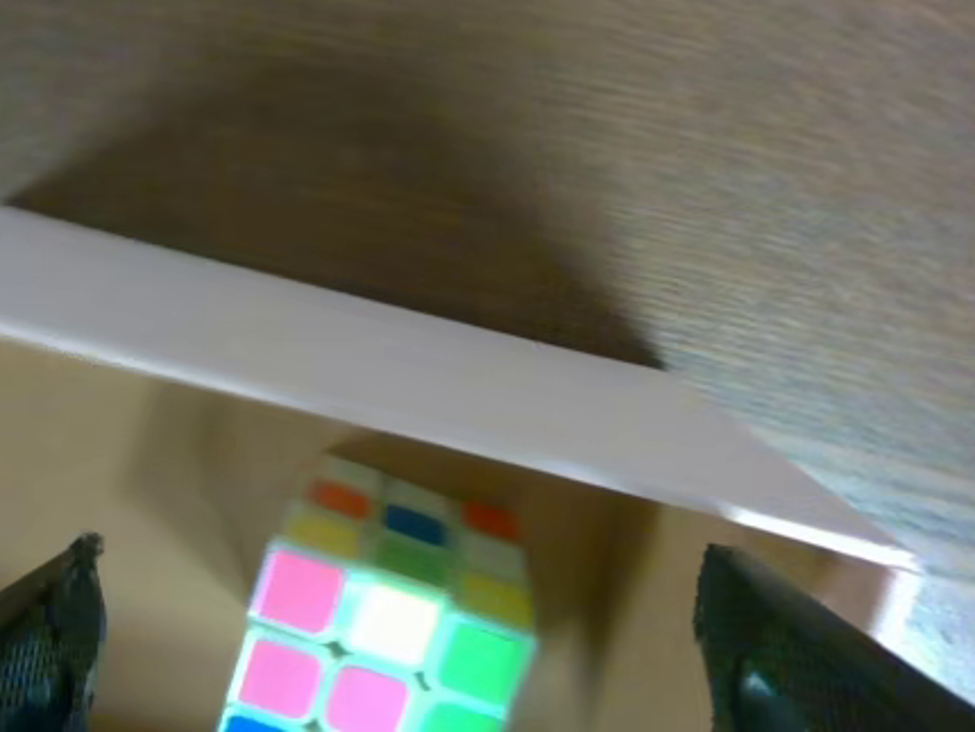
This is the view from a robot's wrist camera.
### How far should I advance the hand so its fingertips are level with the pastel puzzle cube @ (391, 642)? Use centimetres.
3.5 cm

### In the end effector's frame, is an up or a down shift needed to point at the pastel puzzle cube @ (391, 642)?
down

